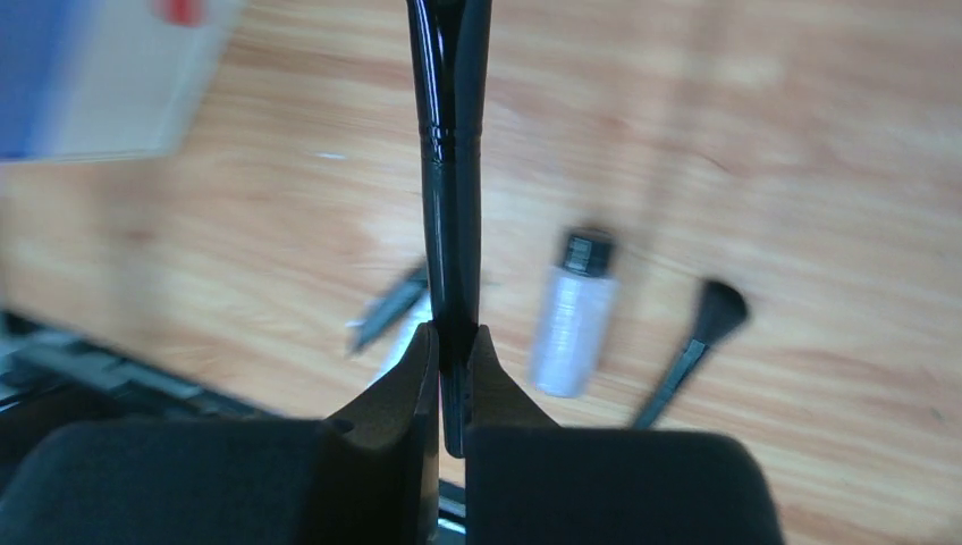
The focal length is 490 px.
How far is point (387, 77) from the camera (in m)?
0.29
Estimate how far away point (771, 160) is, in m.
0.24
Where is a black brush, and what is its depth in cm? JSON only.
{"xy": [723, 307], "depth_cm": 25.2}
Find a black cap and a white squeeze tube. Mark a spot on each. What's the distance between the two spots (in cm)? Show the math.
Black cap: at (589, 246), depth ≈ 25.0 cm
White squeeze tube: at (582, 286), depth ≈ 25.2 cm
Gap in the image plane ≈ 2.1 cm
Depth gap = 25.2 - 25.0 = 0.2 cm
Total distance = sqrt(gap in the image plane^2 + depth gap^2) = sqrt(2.1^2 + 0.2^2) = 2.1 cm
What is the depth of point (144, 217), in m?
0.39
